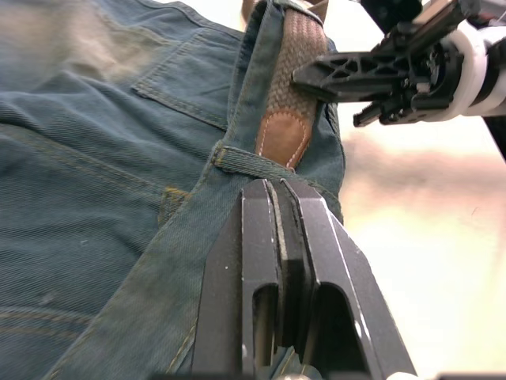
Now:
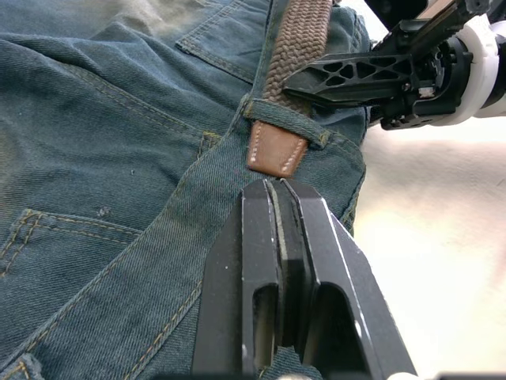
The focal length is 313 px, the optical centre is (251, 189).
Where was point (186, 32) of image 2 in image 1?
[142, 75]
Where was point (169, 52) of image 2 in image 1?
[124, 98]
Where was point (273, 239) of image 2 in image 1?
on the gripper
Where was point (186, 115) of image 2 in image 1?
[145, 170]
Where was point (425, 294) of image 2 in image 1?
[418, 348]
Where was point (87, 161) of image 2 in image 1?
[29, 236]
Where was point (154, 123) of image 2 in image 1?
[108, 182]
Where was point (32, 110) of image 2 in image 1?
out of view
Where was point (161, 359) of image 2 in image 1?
out of view
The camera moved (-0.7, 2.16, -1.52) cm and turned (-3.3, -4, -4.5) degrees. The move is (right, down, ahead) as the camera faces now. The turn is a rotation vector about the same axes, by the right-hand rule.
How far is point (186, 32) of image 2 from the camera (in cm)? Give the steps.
Same point in image 1: (142, 75)
Lens distortion: small
Corrected for the turn = (142, 75) rotated by (3.3, 4, 4.5) degrees = (174, 49)
Shift in y = 49 - 32 = 17 px
Pixels from centre = 49 - 189 = -140 px
Depth = (focal length * move down - pixels from centre * move ahead) / shift = (313 * 2.16 - (-140) * (-1.52)) / 17 = (676.08 - 212.8) / 17 = 463.28 / 17 = 27.3 cm
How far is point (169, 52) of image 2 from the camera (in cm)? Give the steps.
Same point in image 1: (124, 98)
Lens distortion: small
Corrected for the turn = (124, 98) rotated by (3.3, 4, 4.5) degrees = (155, 72)
Shift in y = 72 - 52 = 20 px
Pixels from centre = 72 - 189 = -117 px
Depth = (focal length * move down - pixels from centre * move ahead) / shift = (313 * 2.16 - (-117) * (-1.52)) / 20 = (676.08 - 177.84) / 20 = 498.24 / 20 = 24.9 cm
